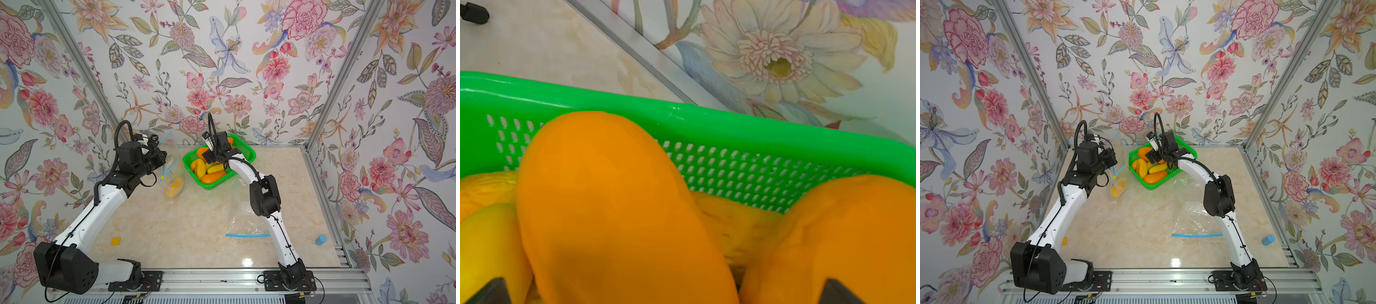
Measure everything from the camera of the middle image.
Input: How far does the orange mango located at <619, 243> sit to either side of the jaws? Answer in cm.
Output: 2.0 cm to the left.
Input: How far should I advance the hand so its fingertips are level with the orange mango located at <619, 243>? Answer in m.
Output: 0.028 m.
